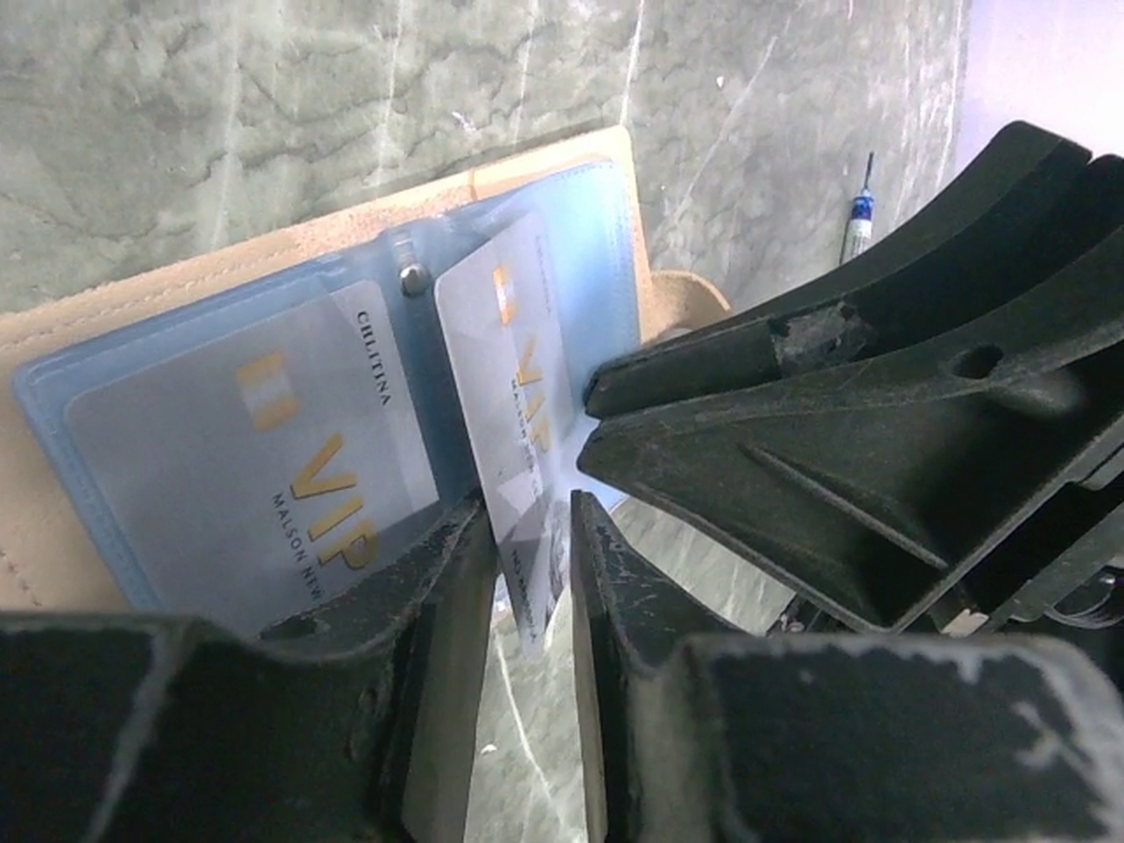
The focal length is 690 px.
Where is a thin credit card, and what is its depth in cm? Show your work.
Position in the image: (259, 464)
Edges: (121, 531), (414, 412)
Apparent span = sqrt((414 - 121)^2 + (531 - 412)^2) = 316 px
Real span ≈ 5.0 cm
Depth = focal length * real span / apparent span = 690 * 5.0 / 316 = 10.9 cm
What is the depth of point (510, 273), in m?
0.140
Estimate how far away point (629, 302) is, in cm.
18.7
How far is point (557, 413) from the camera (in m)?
0.163
